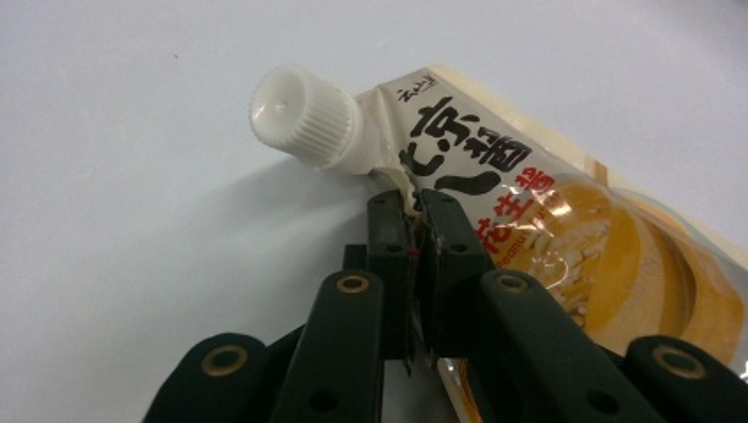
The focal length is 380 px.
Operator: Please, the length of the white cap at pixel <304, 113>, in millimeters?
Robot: 25 millimeters
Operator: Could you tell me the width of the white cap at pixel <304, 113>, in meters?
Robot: 0.017 meters
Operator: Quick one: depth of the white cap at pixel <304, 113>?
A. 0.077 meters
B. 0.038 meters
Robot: A
